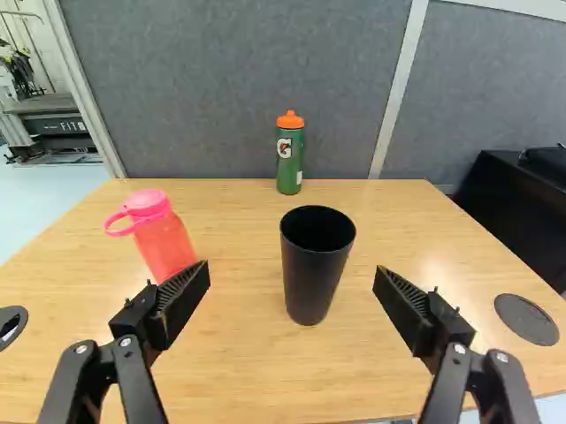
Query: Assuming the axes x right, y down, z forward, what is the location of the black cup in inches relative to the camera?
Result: (1.4, 0.7, 11.8)
